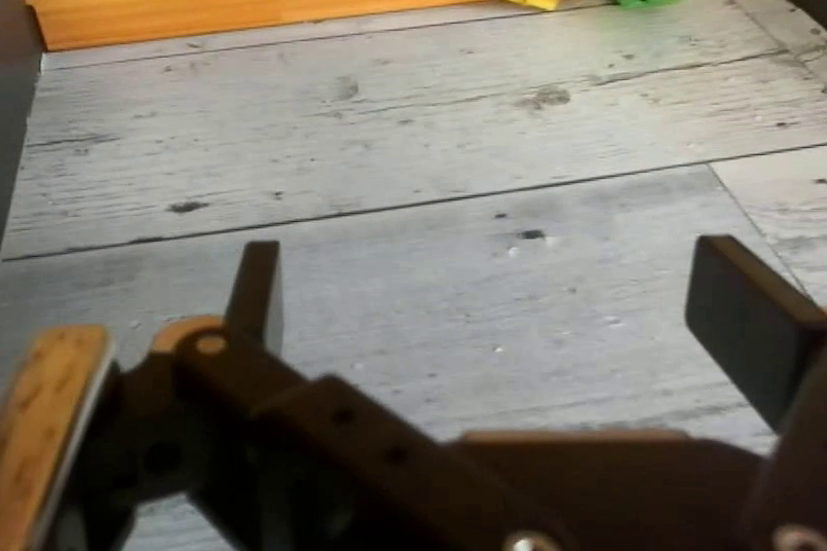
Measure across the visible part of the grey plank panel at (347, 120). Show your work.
Physical size ≈ 30.1 cm
Opposite edges: (23, 165), (802, 58)
Apparent size = √((802 - 23)² + (165 - 58)²) = 786 px
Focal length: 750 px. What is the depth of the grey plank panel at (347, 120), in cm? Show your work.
Depth = focal length × physical size / apparent size = 750 × 30.1 / 786 = 28.7 cm
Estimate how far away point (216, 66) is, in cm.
30.4
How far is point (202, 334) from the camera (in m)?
0.115
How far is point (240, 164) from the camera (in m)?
0.262
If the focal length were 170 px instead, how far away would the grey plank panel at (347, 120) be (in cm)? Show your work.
Depth = focal length × physical size / apparent size = 170 × 30.1 / 786 = 6.5 cm
